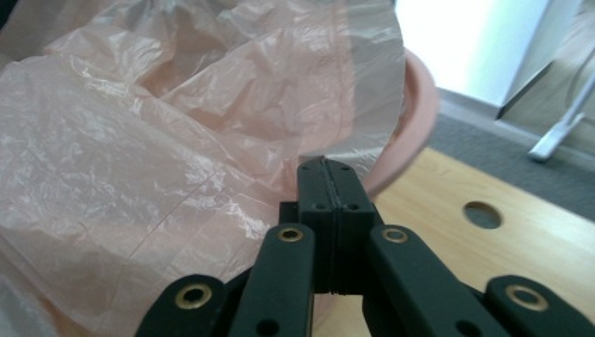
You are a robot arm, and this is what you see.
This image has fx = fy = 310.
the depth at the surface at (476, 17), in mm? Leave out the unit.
1451

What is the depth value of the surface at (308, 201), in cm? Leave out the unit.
8.7

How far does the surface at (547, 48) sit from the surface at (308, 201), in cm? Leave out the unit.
221.1

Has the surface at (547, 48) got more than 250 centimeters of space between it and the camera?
no

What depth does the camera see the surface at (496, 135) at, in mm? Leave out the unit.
1534

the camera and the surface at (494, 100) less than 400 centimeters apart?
yes

